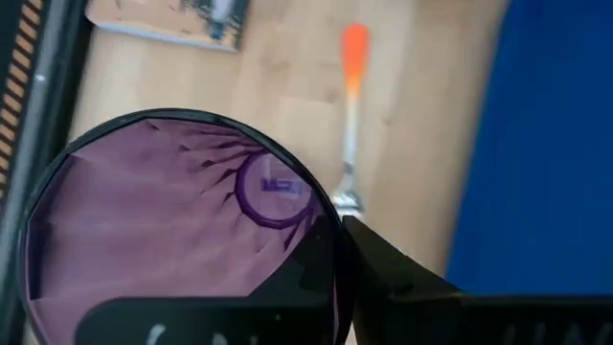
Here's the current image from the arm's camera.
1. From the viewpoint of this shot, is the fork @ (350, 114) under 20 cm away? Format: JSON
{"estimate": false}
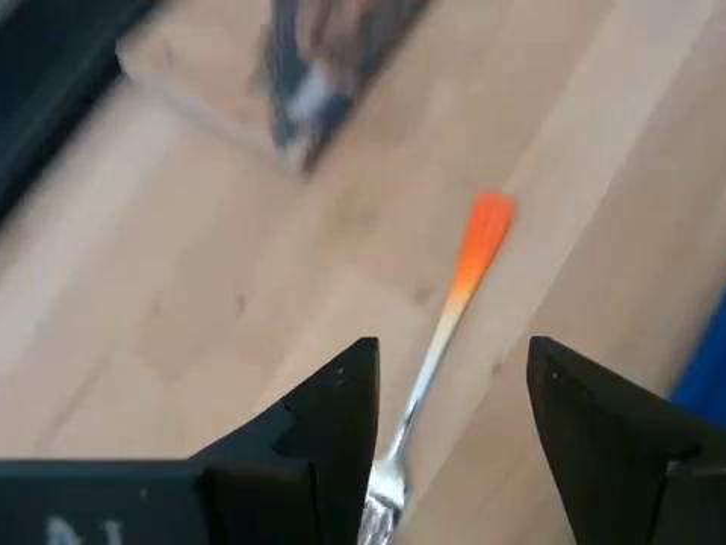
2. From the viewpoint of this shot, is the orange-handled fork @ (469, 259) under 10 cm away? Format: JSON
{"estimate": false}
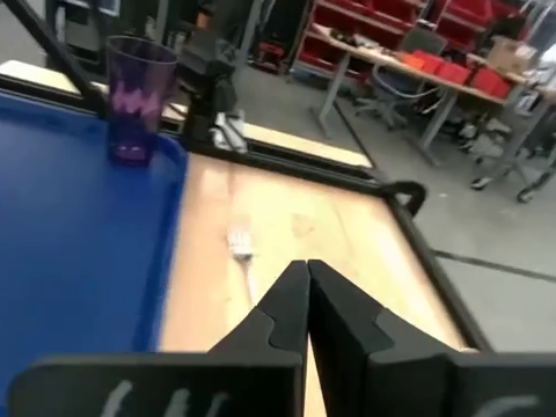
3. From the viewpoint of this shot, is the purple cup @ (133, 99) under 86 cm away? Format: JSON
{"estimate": true}
